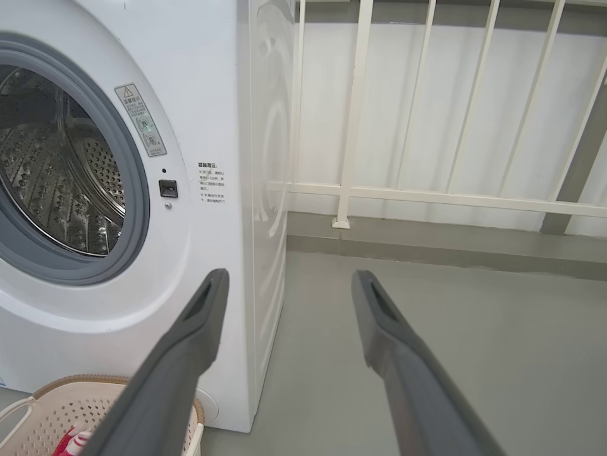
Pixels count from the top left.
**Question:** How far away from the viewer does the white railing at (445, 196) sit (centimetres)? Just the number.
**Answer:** 129.4

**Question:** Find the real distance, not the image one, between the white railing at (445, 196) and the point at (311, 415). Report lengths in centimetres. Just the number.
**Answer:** 101.8

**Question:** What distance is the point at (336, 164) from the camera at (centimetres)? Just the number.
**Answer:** 132.3

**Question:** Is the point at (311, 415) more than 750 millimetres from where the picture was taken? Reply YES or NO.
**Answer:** NO.

